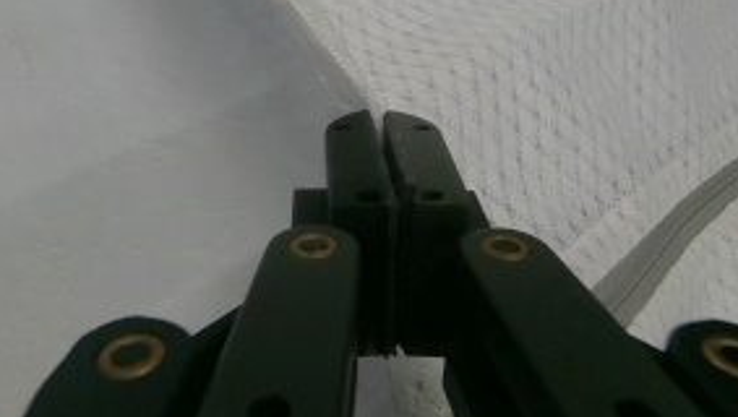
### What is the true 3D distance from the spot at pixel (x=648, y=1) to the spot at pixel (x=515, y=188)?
10.5 cm

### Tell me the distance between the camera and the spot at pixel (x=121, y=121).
12.4 cm

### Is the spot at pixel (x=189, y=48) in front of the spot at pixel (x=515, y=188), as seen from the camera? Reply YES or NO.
YES

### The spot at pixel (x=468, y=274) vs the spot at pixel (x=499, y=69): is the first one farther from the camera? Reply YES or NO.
NO

